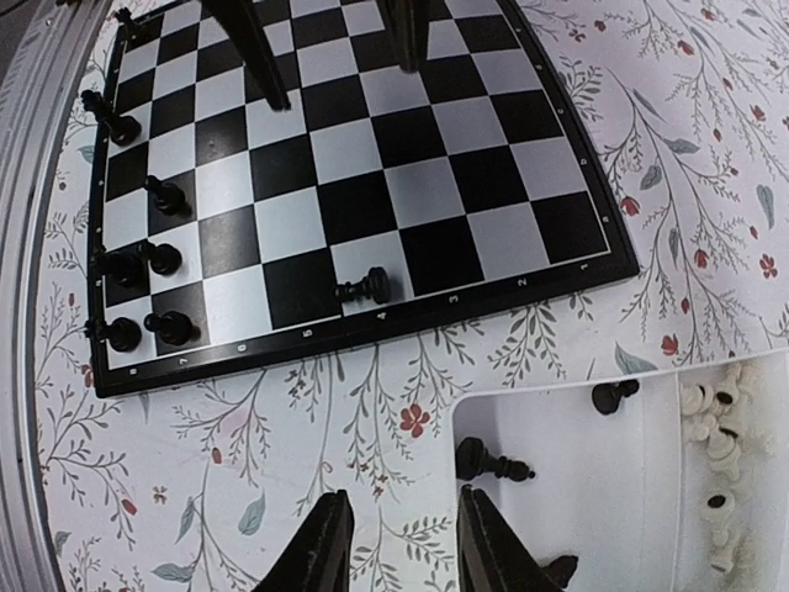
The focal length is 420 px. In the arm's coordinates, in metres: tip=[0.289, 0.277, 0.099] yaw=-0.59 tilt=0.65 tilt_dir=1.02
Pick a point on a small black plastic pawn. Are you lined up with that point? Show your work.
Small black plastic pawn: at (609, 394)
Going straight down, the gripper lands at: (407, 450)
Gap right in the picture ≈ 0.092 m
Gap up in the picture ≈ 0.021 m
Picture right, in the arm's axes = (cos(yaw), sin(yaw)) = (cos(-0.59), sin(-0.59)) = (0.831, -0.556)
Picture up, in the arm's axes = (-sin(yaw), cos(yaw)) = (0.556, 0.831)
Move = gap right × picture right + gap up × picture up = 0.092 × (0.831, -0.556) + 0.021 × (0.556, 0.831) = (0.088, -0.034) m
New position = tip + move = (0.289, 0.277) + (0.088, -0.034) = (0.377, 0.243) m
Distance to move = √(0.088² + (-0.034)²) = 0.094 m
Lined up (within 0.02 m)? 0.094 ≥ 0.02, so no
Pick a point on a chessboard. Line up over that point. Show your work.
Chessboard: at (453, 178)
Going straight down, the gripper lands at: (407, 450)
Gap right in the picture ≈ 0.025 m
Gap up in the picture ≈ 0.124 m
Picture right, in the arm's axes = (cos(yaw), sin(yaw)) = (cos(-0.59), sin(-0.59)) = (0.831, -0.556)
Picture up, in the arm's axes = (-sin(yaw), cos(yaw)) = (0.556, 0.831)
Move = gap right × picture right + gap up × picture up = 0.025 × (0.831, -0.556) + 0.124 × (0.556, 0.831) = (0.090, 0.089) m
New position = tip + move = (0.289, 0.277) + (0.090, 0.089) = (0.379, 0.366) m
Distance to move = √(0.090² + 0.089²) = 0.127 m
Lined up before moving (within 0.02 m)? 0.127 ≥ 0.02, so no
